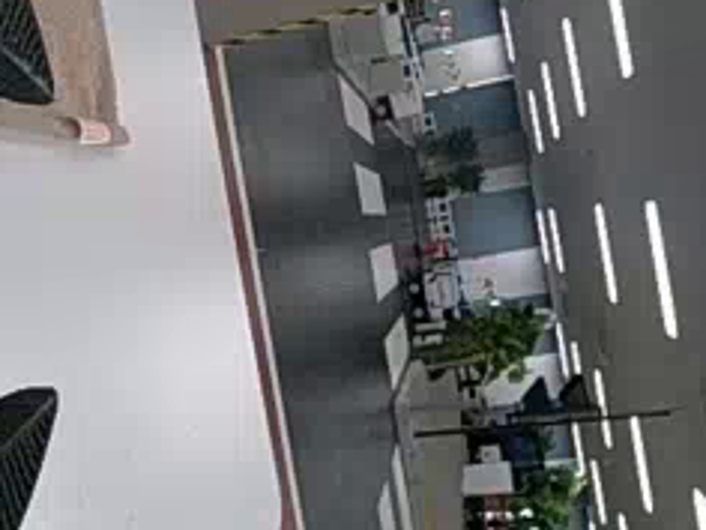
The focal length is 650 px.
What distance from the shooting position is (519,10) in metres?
9.338

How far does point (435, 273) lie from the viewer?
10.046 m

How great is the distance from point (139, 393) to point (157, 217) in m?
0.142

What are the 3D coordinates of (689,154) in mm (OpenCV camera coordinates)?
(2506, -835, 5020)

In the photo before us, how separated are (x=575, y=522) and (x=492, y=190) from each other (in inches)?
226.79

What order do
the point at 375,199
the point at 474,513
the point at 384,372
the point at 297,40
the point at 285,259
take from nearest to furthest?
the point at 285,259 → the point at 297,40 → the point at 384,372 → the point at 375,199 → the point at 474,513

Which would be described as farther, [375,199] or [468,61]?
[468,61]

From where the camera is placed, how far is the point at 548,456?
11.524 m

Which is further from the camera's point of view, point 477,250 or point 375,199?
point 477,250

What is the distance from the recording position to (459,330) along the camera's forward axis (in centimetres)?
939.5

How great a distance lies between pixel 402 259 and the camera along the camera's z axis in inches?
372.47

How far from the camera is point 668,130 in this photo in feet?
17.635

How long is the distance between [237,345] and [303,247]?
3669mm

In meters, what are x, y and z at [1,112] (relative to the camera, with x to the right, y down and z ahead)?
(-0.191, -0.083, 0.335)

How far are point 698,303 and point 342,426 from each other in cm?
307.6

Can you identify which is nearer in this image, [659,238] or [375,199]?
[659,238]

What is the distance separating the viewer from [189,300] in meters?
0.541

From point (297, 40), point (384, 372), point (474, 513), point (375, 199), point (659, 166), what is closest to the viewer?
point (297, 40)

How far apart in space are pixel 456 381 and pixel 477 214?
2.601 m

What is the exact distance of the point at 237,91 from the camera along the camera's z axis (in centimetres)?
337.9

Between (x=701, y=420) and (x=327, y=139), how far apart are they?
4.013 metres

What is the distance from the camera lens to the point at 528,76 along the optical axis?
9577 millimetres

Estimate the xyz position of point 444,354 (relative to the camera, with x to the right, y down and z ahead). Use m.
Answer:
(1.214, 1.209, 8.988)
